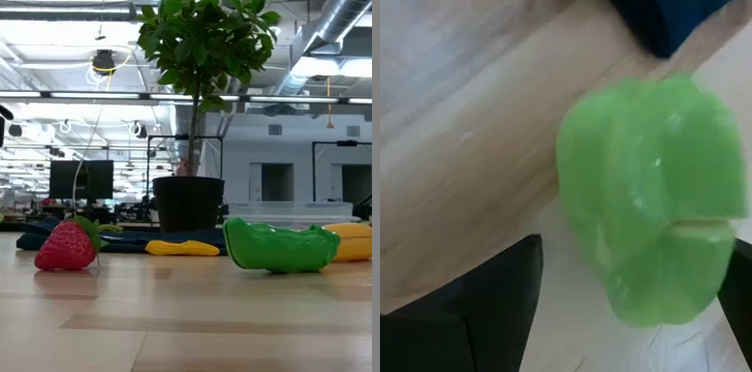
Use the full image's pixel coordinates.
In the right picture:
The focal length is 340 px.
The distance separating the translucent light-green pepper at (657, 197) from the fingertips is 2.9 cm.
